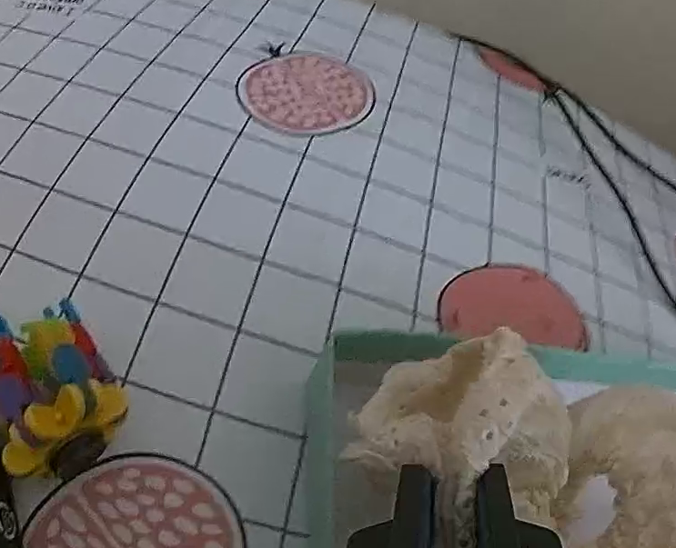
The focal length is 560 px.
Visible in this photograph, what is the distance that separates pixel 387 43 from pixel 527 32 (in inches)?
6.16

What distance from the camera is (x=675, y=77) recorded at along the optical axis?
37.8cm

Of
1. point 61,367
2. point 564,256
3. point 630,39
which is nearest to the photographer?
point 61,367

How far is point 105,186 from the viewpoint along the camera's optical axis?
0.20 meters

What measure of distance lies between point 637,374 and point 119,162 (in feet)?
0.71

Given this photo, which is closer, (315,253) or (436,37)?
(315,253)

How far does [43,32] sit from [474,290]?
24.8cm

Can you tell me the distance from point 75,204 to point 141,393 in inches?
3.09

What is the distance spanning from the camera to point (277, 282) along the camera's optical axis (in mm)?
195

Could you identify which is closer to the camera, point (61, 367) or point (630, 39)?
point (61, 367)

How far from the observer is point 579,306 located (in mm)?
231

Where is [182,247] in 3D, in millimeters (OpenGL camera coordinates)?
(-55, 10, -192)

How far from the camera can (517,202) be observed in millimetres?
258

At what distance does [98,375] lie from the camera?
0.443 feet

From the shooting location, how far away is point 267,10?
0.962ft

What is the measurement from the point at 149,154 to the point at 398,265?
0.11 metres

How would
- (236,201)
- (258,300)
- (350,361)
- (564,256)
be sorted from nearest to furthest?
(350,361) → (258,300) → (236,201) → (564,256)

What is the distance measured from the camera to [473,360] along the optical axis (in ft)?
0.40

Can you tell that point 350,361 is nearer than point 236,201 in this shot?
Yes

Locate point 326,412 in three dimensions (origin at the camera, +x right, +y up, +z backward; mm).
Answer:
(-3, -35, -141)

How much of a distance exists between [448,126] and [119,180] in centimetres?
16.1

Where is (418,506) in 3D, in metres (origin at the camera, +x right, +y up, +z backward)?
(0.014, -0.043, -0.096)

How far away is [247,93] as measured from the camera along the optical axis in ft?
0.81
